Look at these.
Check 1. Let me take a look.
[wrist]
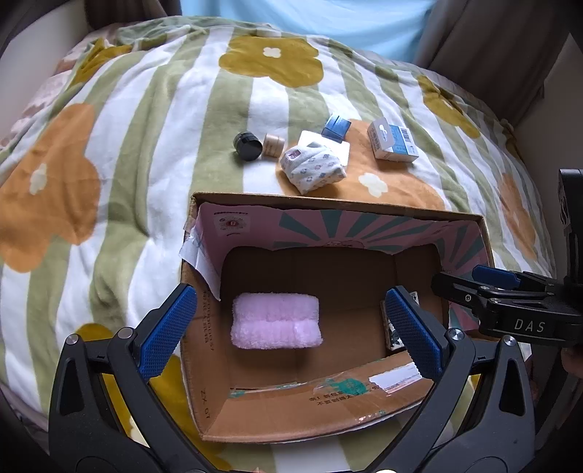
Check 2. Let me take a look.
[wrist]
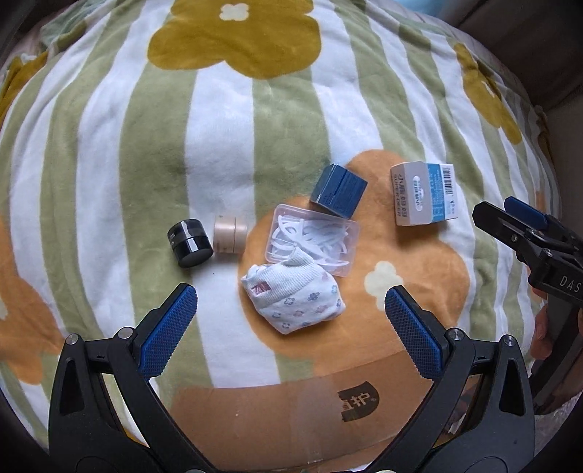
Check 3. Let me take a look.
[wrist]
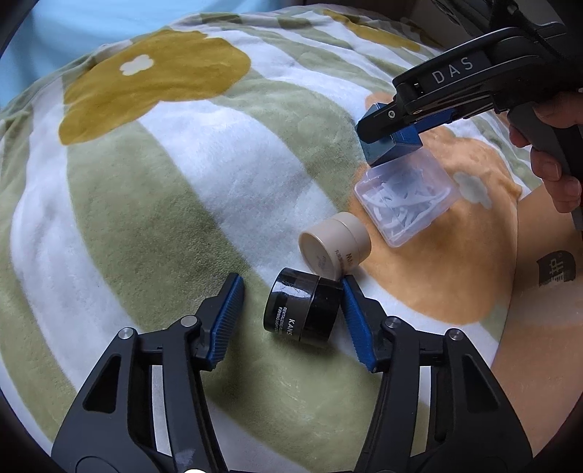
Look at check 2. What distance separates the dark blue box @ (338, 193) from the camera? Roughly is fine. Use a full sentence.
Looking through the camera, the dark blue box @ (338, 193) is about 185mm away.

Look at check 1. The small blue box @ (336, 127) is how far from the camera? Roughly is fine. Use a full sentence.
Looking through the camera, the small blue box @ (336, 127) is about 323mm away.

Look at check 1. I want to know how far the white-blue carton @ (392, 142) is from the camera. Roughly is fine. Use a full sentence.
In camera coordinates, the white-blue carton @ (392, 142) has a depth of 323mm.

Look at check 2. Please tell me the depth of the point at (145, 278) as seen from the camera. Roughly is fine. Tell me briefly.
The camera depth at the point at (145, 278) is 182mm.

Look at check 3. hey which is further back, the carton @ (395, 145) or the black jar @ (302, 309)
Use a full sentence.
Of the carton @ (395, 145) and the black jar @ (302, 309), the one sitting further away is the carton.

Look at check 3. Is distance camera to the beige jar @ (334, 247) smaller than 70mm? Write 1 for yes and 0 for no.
0

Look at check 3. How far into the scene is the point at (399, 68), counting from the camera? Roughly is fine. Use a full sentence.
In camera coordinates, the point at (399, 68) has a depth of 285mm.

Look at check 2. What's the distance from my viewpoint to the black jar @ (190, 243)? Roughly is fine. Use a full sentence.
Looking through the camera, the black jar @ (190, 243) is about 176mm away.

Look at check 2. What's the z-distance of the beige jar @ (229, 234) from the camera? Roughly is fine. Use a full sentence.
Along the camera's viewing axis, the beige jar @ (229, 234) is 185mm out.

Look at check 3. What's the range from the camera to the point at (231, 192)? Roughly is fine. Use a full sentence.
Looking through the camera, the point at (231, 192) is about 127mm away.

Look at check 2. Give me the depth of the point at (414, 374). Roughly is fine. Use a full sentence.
From where the picture was taken, the point at (414, 374) is about 158mm away.

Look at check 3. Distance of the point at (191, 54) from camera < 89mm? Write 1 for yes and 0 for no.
0

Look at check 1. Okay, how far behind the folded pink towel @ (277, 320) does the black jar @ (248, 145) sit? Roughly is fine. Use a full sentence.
Subtracting the depth of the folded pink towel @ (277, 320) from that of the black jar @ (248, 145) gives 115mm.

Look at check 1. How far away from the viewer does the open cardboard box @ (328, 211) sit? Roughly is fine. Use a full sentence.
The range from the camera to the open cardboard box @ (328, 211) is 174mm.

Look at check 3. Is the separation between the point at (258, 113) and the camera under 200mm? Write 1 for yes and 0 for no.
1

